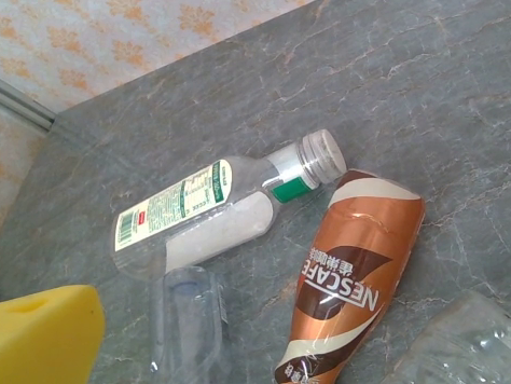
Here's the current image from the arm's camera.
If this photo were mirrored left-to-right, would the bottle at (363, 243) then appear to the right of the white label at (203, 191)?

no

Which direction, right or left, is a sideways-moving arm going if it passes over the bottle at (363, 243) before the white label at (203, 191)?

left

